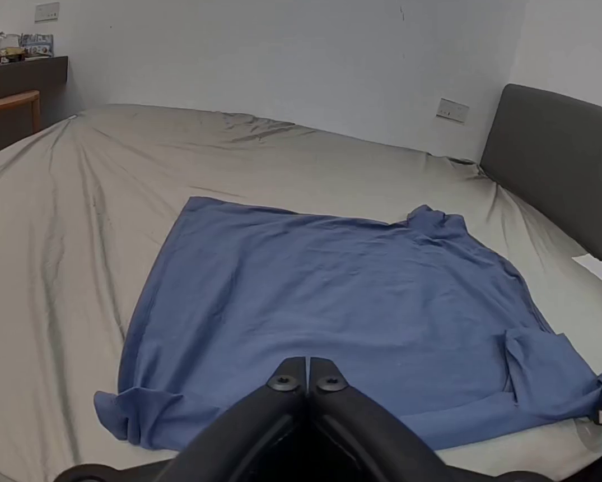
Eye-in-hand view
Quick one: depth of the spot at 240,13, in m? about 1.154 m
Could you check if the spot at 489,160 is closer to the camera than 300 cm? yes
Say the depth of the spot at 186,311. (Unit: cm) about 38.0 cm
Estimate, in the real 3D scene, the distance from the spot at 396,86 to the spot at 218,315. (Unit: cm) about 139.6 cm
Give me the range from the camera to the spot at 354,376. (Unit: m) about 0.346 m
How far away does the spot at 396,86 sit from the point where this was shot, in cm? about 135.8 cm
